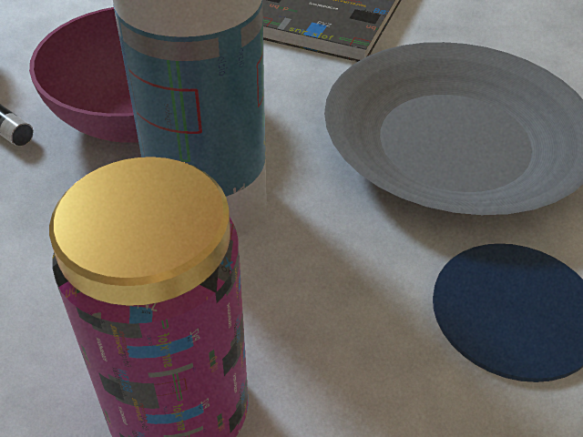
Query: Compute the norm of the vector from the spot at pixel <79, 406> to the plate seen at <459, 127>. Answer in mm. Tell me briefly.
Result: Close to 325mm.
Query: Camera-to-plate seen at <459, 127> range (mm)? Tell me briefly.
Result: It's about 528mm away.
Query: Work out how far the spot at pixel <562, 25> is from the camera's viewpoint. Answer in mm. Tell me briefly.
Result: It's about 635mm away.
Query: Depth of the spot at pixel <363, 234> from the viewer (mm)? Tell me briefly.
Result: The camera is 459mm from the spot at pixel <363, 234>.
